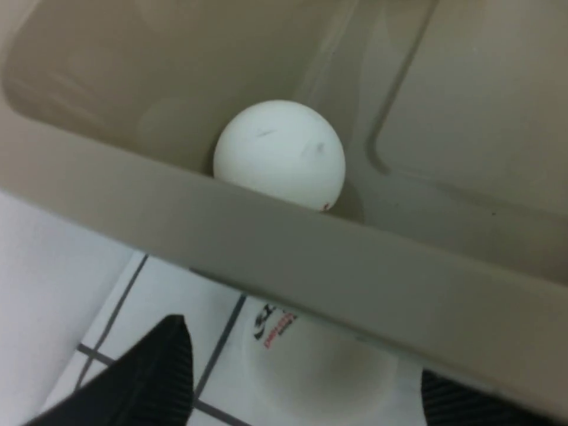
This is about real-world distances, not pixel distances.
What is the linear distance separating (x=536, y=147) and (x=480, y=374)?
0.125m

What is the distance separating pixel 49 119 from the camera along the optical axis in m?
0.117

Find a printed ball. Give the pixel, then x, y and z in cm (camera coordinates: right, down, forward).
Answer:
[316,360], at (0.9, 4.3, 15.3)

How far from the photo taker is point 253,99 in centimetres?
17.9

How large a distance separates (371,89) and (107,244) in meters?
0.107

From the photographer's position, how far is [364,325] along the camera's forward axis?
0.067 m

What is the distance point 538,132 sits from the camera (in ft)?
0.549

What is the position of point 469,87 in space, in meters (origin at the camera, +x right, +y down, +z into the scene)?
(0.063, -0.043, 0.182)

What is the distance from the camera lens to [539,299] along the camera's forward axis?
61 mm

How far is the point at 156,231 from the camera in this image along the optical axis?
83 mm

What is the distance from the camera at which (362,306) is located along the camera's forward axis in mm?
68

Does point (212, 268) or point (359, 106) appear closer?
point (212, 268)

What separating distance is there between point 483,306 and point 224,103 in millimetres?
121

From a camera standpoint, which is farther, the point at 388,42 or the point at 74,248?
the point at 388,42

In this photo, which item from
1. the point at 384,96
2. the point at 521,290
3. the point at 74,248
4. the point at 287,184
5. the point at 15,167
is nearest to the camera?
the point at 521,290

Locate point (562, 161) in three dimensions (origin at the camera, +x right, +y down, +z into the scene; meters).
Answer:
(0.084, -0.016, 0.161)

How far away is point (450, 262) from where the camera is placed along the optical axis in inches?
2.62

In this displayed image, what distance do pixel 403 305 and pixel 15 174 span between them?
7.2 cm
